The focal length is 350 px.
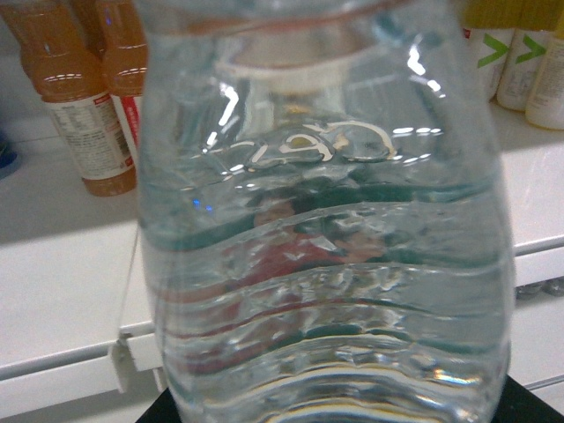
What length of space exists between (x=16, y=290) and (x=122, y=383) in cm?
13.1

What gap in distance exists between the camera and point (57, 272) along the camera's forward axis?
0.302 metres

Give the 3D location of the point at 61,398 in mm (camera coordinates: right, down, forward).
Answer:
(-156, 123, 239)

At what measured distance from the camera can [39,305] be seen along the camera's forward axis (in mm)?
273

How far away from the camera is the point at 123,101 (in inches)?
11.79

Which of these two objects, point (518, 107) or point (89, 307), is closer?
point (89, 307)

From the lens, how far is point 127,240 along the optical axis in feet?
1.081

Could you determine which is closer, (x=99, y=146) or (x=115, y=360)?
(x=115, y=360)

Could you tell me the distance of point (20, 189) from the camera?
42.4cm

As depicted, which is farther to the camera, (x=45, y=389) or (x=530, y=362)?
(x=530, y=362)

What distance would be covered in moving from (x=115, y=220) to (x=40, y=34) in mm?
176

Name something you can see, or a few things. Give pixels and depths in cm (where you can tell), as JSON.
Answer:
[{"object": "white shelf", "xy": [62, 292], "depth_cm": 28.3}, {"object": "water bottle", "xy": [326, 229]}]

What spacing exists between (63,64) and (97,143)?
7.2 cm

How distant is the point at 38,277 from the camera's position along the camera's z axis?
0.979ft

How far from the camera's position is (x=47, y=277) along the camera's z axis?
0.298 m

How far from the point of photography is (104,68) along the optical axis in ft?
0.985

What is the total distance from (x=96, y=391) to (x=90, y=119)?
23.6 centimetres

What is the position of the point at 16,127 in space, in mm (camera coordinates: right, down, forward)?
(-349, -119, 448)
